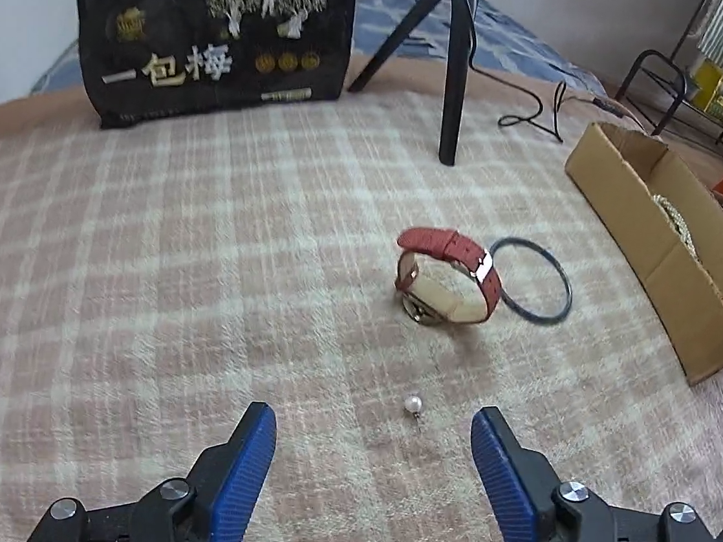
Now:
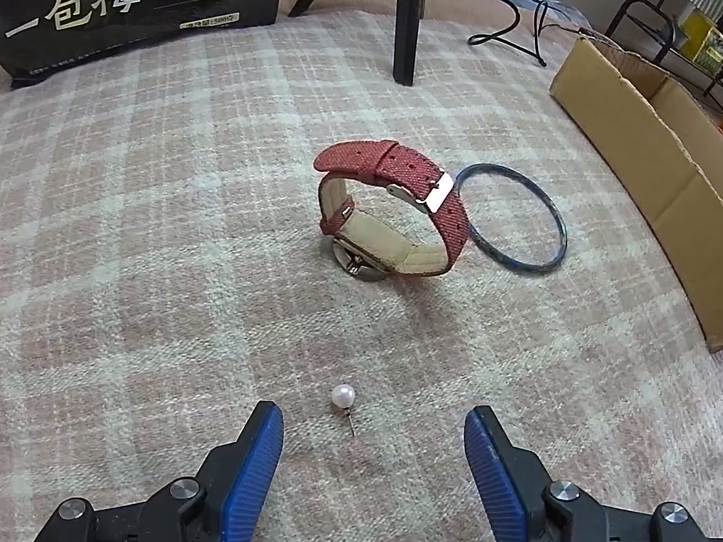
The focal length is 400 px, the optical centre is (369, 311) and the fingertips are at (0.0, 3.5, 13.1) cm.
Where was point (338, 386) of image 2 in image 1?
[409, 398]
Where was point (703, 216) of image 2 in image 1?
[683, 276]
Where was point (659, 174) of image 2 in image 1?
[650, 241]
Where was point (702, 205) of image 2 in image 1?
[682, 267]
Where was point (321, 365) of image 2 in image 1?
[397, 383]
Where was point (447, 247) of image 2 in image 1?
[487, 305]
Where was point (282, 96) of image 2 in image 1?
[355, 173]
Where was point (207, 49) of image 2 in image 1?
[286, 121]
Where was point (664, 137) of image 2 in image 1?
[654, 211]
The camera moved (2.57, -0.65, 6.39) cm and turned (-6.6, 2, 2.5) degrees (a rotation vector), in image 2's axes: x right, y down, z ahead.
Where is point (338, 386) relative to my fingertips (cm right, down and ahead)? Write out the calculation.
Match in image 1: (409, 398)
Lens distortion: small
Corrected for the turn = (409, 398) rotated by (6.6, -2, -2.5) degrees = (397, 349)
Shift in x = 397 - 338 = 59 px
Pixels from centre = 397 - 369 = 28 px
Depth = (focal length · move right - pixels from centre · move ahead) / shift = (400 · 2.57 - 28 · 6.39) / 59 = (1028 - 178.92) / 59 = 849.08 / 59 = 14.4 cm
Right of the camera = (x - centre x) · depth / focal length = (338 - 369) · 14.4 / 400 = -1.1 cm
Down from the camera = (y - centre y) · depth / focal length = (386 - 311) · 14.4 / 400 = 2.7 cm
From the fingertips = (right, down, depth) - fingertips = (-1.1, 2.7, 14.4) - (0.0, 3.5, 13.1) = (-1.1, -0.8, 1.3) cm
Is that point where the fingertips would close? maybe
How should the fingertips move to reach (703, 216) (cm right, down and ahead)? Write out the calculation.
Match in image 1: (683, 276)
Lens distortion: too large to triangulate
Depth by eye ≈ 17.7 cm
Right of the camera ≈ 20.7 cm
Down from the camera ≈ -5.8 cm
From the fingertips = (right, down, depth) - fingertips = (20.7, -5.8, 17.7) - (0.0, 3.5, 13.1) = (20.7, -9.3, 4.6) cm
Is that point where the fingertips would close? no
